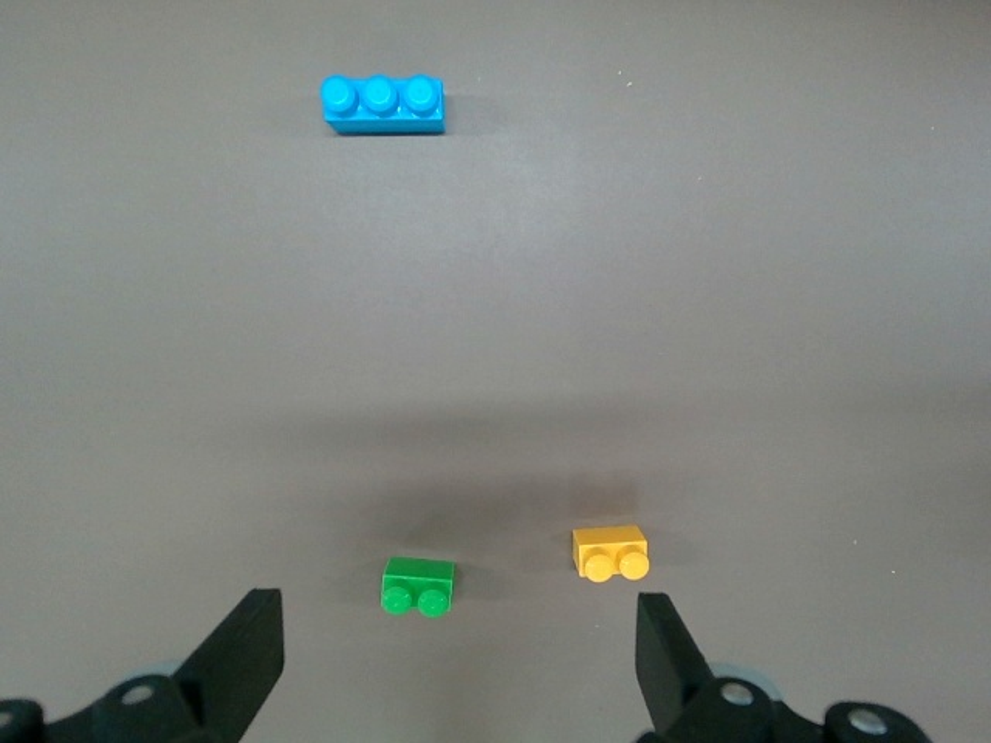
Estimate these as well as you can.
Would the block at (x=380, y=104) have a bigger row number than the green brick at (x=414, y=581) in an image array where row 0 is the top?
no
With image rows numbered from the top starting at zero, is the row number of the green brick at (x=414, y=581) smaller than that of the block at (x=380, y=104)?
no
